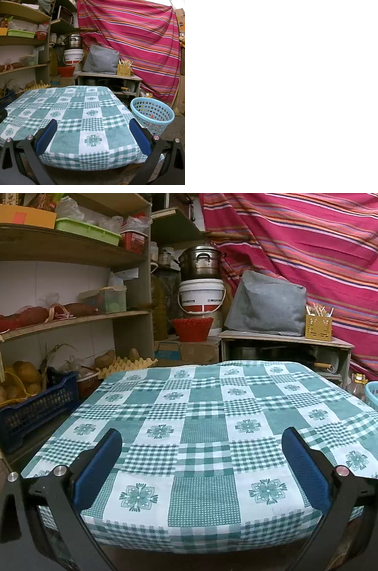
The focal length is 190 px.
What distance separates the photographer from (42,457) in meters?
0.253

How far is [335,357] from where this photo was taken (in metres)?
0.869

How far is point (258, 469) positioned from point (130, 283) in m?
1.029

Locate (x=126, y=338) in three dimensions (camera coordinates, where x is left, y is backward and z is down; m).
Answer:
(0.355, -1.055, -0.241)

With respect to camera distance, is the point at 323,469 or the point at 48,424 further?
the point at 48,424

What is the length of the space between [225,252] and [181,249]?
13.51 inches

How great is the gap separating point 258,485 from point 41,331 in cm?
66.2

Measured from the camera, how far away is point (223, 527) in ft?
0.545

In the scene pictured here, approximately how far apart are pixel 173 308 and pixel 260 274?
62.0cm

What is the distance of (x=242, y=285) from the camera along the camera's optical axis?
3.404 feet

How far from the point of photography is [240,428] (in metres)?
0.340

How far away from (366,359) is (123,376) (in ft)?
5.305

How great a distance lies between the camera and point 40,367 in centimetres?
62.1

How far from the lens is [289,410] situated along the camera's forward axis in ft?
1.230

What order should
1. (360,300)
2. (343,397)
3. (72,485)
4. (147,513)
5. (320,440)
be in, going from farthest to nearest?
(360,300) → (343,397) → (320,440) → (147,513) → (72,485)

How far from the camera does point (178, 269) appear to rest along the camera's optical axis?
4.143 feet

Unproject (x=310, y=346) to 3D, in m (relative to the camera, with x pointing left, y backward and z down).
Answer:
(-0.773, -1.056, -0.221)

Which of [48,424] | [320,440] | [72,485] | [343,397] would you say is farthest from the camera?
[48,424]

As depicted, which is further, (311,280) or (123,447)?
(311,280)

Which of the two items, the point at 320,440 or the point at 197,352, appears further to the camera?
the point at 197,352

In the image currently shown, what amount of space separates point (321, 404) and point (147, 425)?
0.387 metres

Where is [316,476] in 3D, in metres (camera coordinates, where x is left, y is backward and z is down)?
(-0.054, -0.064, 0.042)

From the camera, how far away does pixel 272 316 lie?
970 mm
